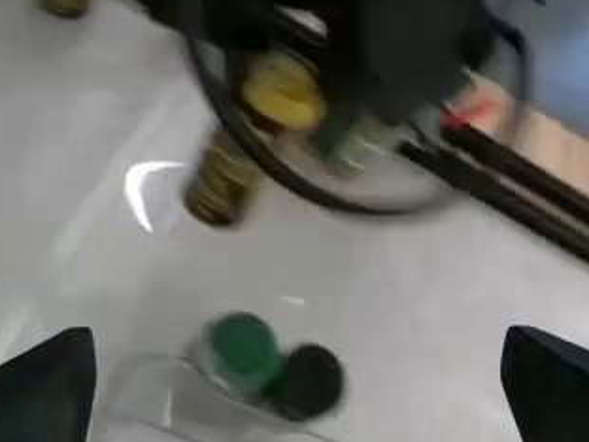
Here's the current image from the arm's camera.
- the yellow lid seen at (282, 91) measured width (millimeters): 46
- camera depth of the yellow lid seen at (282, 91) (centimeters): 32.1
